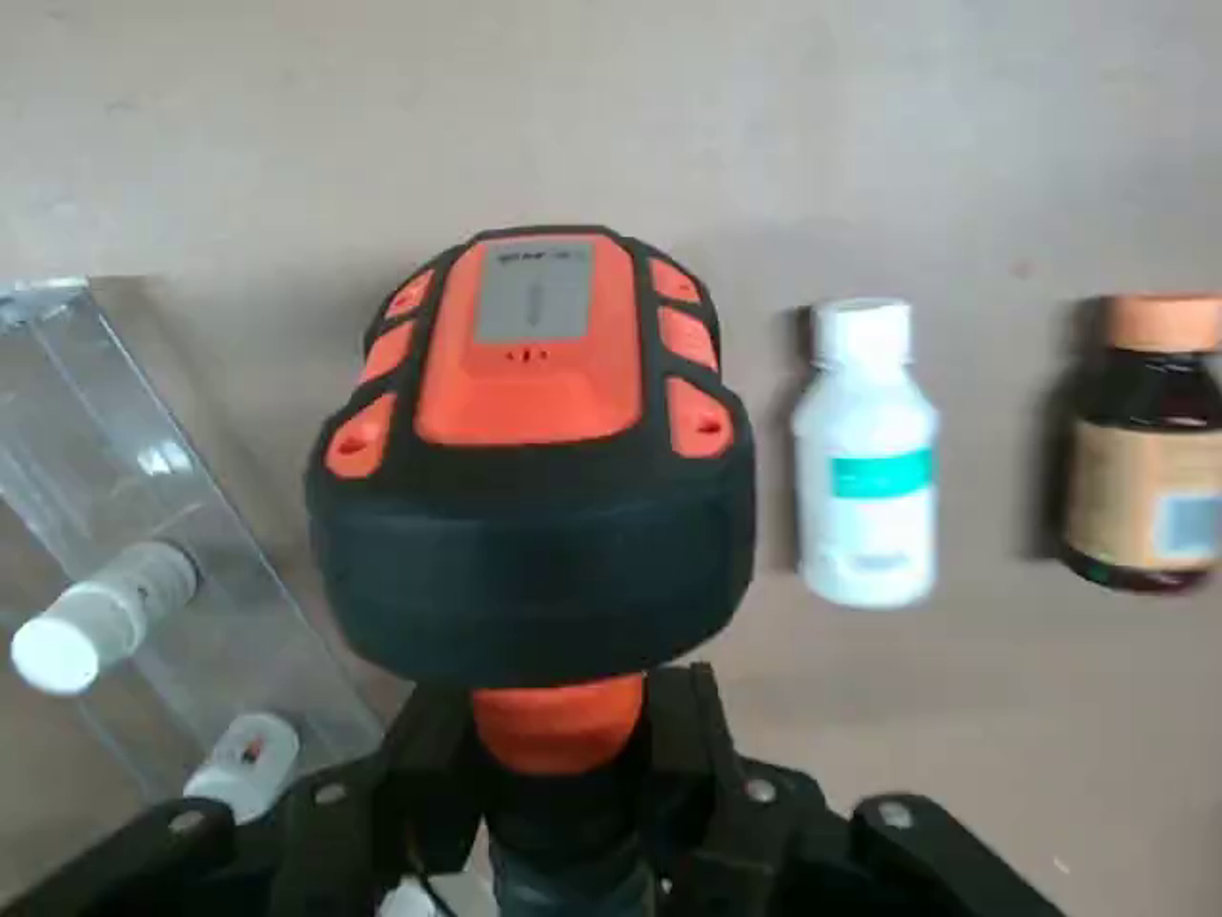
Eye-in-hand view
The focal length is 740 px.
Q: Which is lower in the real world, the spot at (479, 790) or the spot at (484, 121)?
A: The spot at (484, 121) is lower.
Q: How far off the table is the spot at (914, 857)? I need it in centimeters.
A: It's 18.9 centimetres up.
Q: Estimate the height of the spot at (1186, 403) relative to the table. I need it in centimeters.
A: Its height is 3.3 centimetres.
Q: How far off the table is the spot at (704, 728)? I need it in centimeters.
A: Its height is 15.7 centimetres.
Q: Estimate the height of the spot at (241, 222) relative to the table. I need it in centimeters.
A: Its height is 0.0 centimetres.
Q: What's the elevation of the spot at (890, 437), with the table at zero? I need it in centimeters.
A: It's 4.0 centimetres up.
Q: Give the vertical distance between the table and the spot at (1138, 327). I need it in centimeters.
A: It's 1.7 centimetres up.
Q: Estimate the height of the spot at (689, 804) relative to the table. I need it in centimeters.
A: It's 16.8 centimetres up.
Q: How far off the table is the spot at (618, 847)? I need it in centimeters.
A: It's 16.1 centimetres up.
